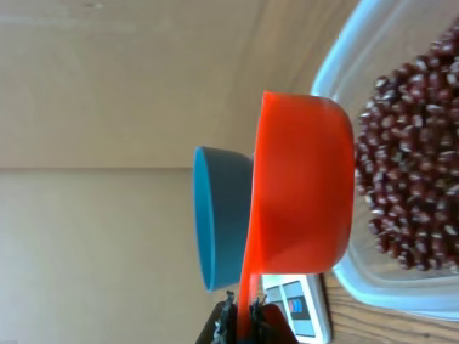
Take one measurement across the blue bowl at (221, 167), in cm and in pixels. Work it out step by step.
True size ≈ 14.1 cm
Edge pixels: (222, 150), (222, 286)
Size in the image = 286 − 150 = 136 px
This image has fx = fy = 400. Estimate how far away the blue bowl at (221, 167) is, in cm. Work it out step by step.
Depth = focal length × true size / size in the image = 400 × 14.1 / 136 = 41.5 cm
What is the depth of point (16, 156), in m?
0.95
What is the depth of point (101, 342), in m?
1.06
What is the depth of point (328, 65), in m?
0.18
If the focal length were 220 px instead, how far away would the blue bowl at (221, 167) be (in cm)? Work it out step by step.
Depth = focal length × true size / size in the image = 220 × 14.1 / 136 = 22.8 cm
